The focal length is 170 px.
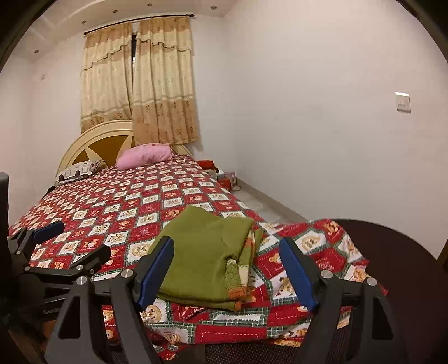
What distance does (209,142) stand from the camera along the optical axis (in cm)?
214.3

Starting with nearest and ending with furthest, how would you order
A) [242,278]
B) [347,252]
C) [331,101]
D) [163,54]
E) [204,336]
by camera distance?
[204,336], [242,278], [347,252], [331,101], [163,54]

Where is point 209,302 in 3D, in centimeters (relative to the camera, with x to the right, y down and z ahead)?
(-2.2, 15.5, 21.2)

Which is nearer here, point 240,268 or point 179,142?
point 240,268

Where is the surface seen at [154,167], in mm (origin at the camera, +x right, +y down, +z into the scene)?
(-579, -223, 1324)

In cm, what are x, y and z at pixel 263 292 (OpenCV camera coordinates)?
(6.0, 15.4, 23.6)

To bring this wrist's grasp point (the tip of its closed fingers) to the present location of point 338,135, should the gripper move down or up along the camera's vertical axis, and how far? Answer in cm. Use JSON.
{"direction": "up", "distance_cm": 39.6}

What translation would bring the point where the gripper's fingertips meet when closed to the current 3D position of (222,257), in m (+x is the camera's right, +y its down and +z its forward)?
(-0.006, 0.065, 0.138)

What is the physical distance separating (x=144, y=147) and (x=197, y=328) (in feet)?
5.711

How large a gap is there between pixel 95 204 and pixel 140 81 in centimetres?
164.4

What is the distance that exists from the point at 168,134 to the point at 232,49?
1.373 m

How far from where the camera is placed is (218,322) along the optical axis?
18.3 cm

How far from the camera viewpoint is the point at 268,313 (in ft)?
0.647

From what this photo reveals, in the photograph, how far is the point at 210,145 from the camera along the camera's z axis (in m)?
2.160

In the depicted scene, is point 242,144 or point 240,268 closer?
point 240,268

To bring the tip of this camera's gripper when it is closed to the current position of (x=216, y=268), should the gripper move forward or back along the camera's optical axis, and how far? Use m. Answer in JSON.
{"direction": "forward", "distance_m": 0.121}

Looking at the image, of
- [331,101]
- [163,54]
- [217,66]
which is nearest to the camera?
[331,101]

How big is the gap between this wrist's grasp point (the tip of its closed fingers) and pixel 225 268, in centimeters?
14.7

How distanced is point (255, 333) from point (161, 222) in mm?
426

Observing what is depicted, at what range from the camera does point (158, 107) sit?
170.5 cm

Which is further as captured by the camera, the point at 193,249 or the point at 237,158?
the point at 237,158

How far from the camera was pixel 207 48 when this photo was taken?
170.2 cm

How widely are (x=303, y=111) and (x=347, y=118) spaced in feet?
1.254

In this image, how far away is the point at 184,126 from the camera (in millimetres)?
1891

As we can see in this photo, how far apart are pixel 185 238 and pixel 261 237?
0.168 m

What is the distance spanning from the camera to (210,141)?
2.144 meters

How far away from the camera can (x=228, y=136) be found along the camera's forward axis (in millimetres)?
2204
